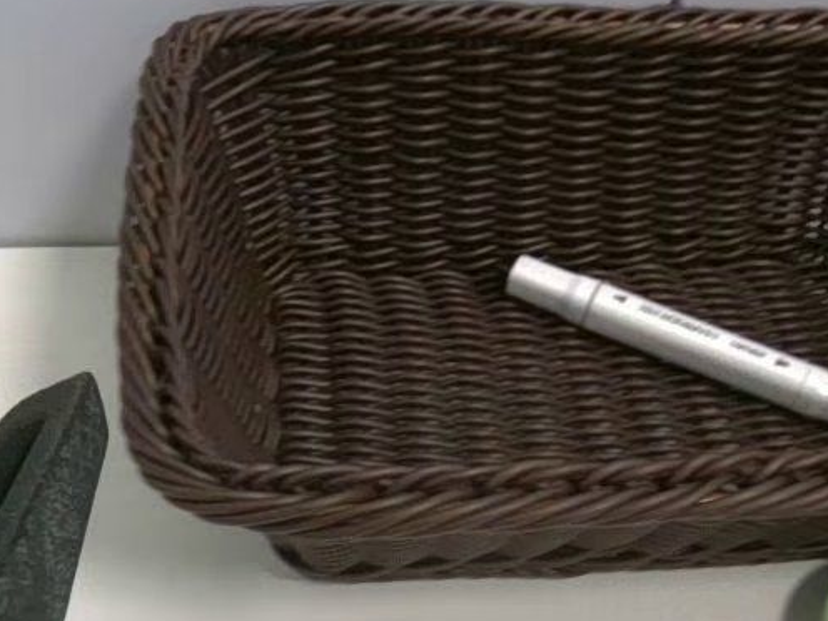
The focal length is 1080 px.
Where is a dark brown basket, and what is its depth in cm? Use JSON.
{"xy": [815, 172], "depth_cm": 41.0}
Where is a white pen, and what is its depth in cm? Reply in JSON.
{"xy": [593, 302], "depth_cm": 39.2}
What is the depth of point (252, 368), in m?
0.357
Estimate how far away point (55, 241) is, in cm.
43.1
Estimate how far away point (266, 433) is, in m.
0.353
